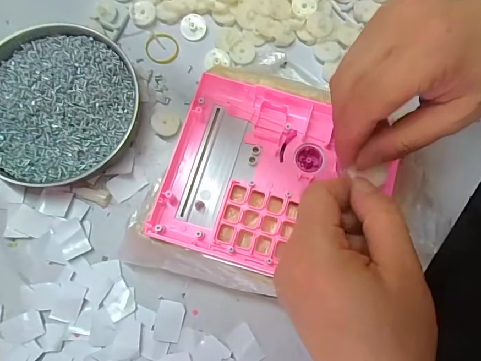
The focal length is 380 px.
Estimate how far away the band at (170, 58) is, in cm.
34.1
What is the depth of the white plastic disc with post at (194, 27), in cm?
34.3
